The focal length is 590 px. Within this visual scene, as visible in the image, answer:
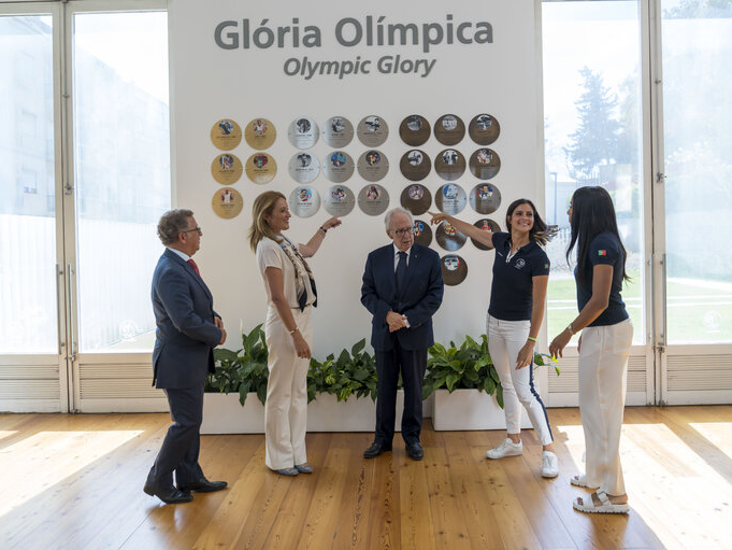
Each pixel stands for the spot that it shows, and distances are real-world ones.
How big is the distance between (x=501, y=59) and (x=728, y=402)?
11.2 ft

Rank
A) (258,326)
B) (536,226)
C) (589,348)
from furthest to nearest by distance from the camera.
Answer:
(258,326), (536,226), (589,348)

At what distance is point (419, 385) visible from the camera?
12.8 feet

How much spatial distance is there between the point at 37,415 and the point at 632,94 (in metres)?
5.68

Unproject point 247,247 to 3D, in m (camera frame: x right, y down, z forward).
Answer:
(-0.96, -0.23, 4.84)

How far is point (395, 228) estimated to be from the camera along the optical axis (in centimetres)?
379

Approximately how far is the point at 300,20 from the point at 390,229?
2103mm

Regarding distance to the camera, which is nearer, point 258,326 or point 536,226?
point 536,226

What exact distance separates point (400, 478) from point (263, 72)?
10.8 ft

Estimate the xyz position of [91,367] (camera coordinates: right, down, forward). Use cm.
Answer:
(-232, 78, 508)

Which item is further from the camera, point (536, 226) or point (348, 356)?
point (348, 356)

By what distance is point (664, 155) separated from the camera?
4.90 metres

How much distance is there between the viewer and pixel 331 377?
435cm

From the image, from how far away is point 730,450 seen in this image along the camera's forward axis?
3774mm

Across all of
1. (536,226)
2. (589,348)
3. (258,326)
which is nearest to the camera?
(589,348)

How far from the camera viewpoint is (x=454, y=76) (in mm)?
4719

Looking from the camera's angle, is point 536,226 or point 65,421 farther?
point 65,421

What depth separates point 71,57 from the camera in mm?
5052

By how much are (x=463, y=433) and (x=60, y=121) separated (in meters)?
4.16

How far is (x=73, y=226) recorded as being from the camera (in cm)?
507

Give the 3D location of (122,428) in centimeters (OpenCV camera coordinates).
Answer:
(-187, 118, 461)

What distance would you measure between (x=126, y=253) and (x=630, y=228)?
14.1ft

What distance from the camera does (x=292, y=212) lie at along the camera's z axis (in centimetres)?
477
